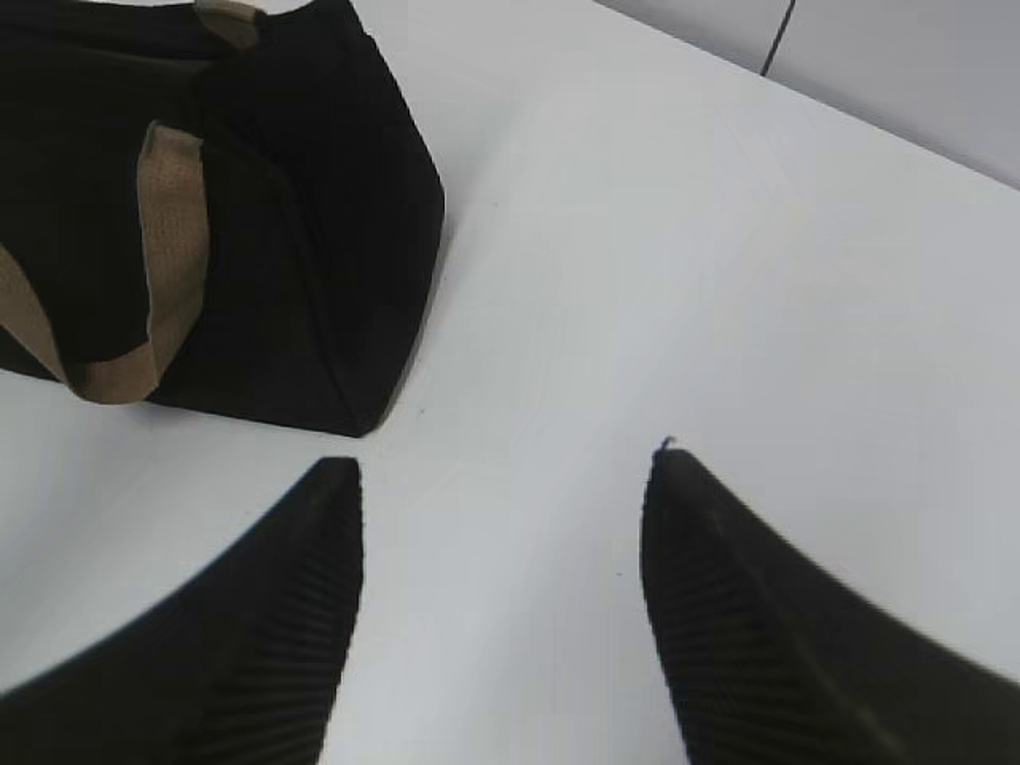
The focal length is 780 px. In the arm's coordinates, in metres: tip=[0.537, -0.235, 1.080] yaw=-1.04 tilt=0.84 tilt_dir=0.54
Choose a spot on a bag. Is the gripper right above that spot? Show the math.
Bag: pixel (220, 190)
Spot straight below the gripper: (503, 641)
Error right in the image ≈ -0.105 m
Error up in the image ≈ 0.152 m
Image right, in the arm's axes = (cos(yaw), sin(yaw)) = (cos(-1.04), sin(-1.04)) = (0.506, -0.862)
Image up, in the arm's axes = (-sin(yaw), cos(yaw)) = (0.862, 0.506)
Move = error right · image right + error up · image up = -0.105 · (0.506, -0.862) + 0.152 · (0.862, 0.506) = (0.078, 0.167) m
New position = tip + move = (0.537, -0.235) + (0.078, 0.167) = (0.615, -0.068) m
Length of the move = √(0.078² + 0.167²) = 0.184 m
Lined up (within 0.02 m)? 0.184 ≥ 0.02, so no
